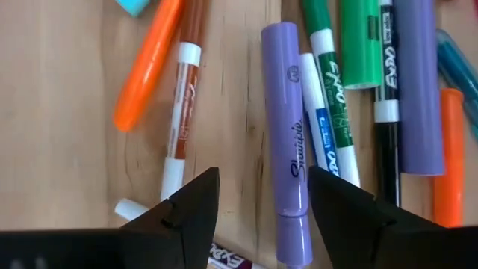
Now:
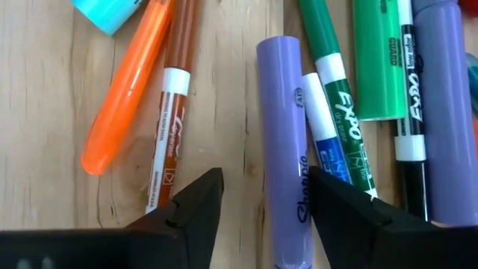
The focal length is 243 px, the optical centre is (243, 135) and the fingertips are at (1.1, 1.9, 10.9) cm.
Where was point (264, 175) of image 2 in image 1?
[263, 135]
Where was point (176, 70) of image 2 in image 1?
[190, 44]
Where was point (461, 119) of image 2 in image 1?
[426, 86]
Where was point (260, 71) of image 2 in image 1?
[263, 52]
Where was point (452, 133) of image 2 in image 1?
[419, 98]
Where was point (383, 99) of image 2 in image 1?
[362, 68]
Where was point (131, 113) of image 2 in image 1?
[152, 81]
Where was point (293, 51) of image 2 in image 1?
[291, 36]
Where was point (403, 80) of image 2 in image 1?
[380, 52]
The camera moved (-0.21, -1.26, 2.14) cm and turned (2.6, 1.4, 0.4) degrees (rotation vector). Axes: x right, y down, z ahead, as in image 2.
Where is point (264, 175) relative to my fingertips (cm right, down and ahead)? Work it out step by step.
In image 1: (263, 135)
Lens distortion: small
Without the rotation = (263, 135) rotated by (-2.6, -1.4, -0.4) degrees = (257, 146)
Shift in y = 146 - 175 = -29 px
Pixels from centre = 146 - 135 = 11 px
Depth = (focal length × move down - pixels from centre × move ahead) / shift = (243 × (-1.26) - 11 × 2.14) / (-29) = (-306.18 - 23.54) / (-29) = -329.72 / (-29) = 11.4 cm
Right of the camera = (x - centre x) × depth / focal length = (264 - 243) × 11.4 / 243 = 1.0 cm
Down from the camera = (y - centre y) × depth / focal length = (175 - 135) × 11.4 / 243 = 1.9 cm
Offset = (right, down, depth) - fingertips = (1.0, 1.9, 11.4) - (1.1, 1.9, 10.9) = (-0.1, 0.0, 0.5) cm
Is that point where the fingertips would close? yes
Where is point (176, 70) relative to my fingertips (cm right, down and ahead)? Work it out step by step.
In image 1: (190, 44)
Lens distortion: small
Without the rotation = (190, 44) rotated by (-2.6, -1.4, -0.4) degrees = (184, 56)
Shift in y = 56 - 70 = -14 px
Pixels from centre = 56 - 135 = -79 px
Depth = (focal length × move down - pixels from centre × move ahead) / shift = (243 × (-1.26) - (-79) × 2.14) / (-14) = (-306.18 - (-169.06)) / (-14) = -137.12 / (-14) = 9.8 cm
Right of the camera = (x - centre x) × depth / focal length = (176 - 243) × 9.8 / 243 = -2.7 cm
Down from the camera = (y - centre y) × depth / focal length = (70 - 135) × 9.8 / 243 = -2.6 cm
Offset = (right, down, depth) - fingertips = (-2.7, -2.6, 9.8) - (1.1, 1.9, 10.9) = (-3.8, -4.5, -1.1) cm
Is that point where the fingertips would close? no
